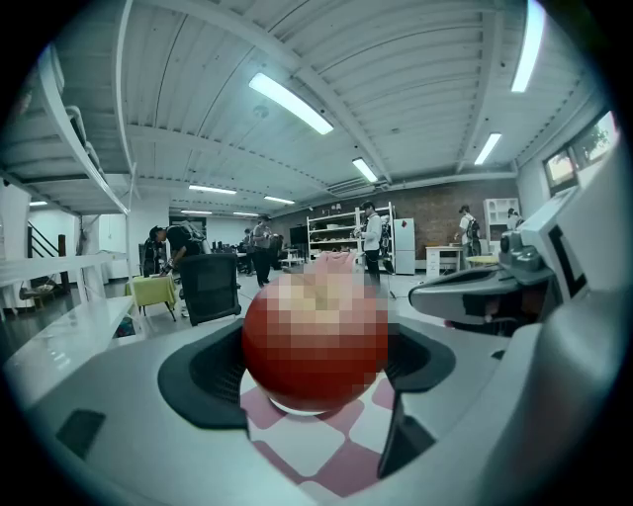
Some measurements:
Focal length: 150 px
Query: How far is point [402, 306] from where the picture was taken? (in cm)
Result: About 200.0 cm.
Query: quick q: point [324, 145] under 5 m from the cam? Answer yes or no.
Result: Yes
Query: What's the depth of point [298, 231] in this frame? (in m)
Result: Depth: 6.026 m.
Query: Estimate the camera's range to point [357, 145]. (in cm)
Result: I'd estimate 252.5 cm.
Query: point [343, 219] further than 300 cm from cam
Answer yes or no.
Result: Yes
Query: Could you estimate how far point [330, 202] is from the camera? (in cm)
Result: Somewhere near 539.5 cm.
